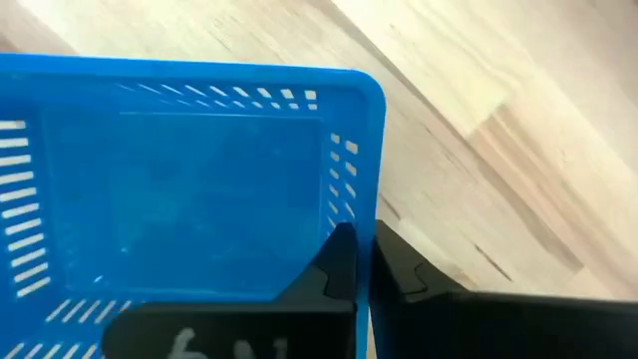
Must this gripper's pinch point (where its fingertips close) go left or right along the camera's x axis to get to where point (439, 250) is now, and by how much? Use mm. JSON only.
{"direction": "right", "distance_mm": 46}

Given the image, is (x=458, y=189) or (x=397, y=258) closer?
(x=397, y=258)

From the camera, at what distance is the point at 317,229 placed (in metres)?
0.15

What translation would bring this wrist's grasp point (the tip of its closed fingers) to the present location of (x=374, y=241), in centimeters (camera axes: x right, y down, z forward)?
(0.3, -0.2, -2.2)

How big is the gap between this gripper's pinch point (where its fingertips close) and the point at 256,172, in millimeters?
61

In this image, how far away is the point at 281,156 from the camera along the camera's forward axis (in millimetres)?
147

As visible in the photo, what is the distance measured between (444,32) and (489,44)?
2.1 cm

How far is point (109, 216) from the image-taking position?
0.497ft

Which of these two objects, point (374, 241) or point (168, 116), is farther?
point (168, 116)

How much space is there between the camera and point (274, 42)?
136 mm

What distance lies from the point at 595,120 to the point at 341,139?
0.12 m

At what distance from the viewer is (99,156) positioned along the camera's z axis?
14.5 centimetres

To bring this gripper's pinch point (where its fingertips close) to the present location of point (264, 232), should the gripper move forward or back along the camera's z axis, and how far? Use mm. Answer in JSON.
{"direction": "forward", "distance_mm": 46}

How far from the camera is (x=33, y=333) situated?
14.2 centimetres

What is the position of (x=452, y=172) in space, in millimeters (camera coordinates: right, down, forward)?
(60, -4, 150)

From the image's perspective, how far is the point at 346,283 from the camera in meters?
0.07

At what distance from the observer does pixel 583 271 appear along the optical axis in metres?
0.16

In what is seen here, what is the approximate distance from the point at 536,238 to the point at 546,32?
0.10 metres

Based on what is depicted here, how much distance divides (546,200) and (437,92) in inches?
2.98

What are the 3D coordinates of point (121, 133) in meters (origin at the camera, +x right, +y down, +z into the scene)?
(-0.090, -0.021, 0.143)

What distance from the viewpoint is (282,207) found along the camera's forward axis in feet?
0.50

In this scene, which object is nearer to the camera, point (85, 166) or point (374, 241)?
point (374, 241)

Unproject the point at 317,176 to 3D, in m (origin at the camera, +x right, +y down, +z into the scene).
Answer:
(-0.003, -0.002, 0.149)

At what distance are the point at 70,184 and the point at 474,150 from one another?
186mm
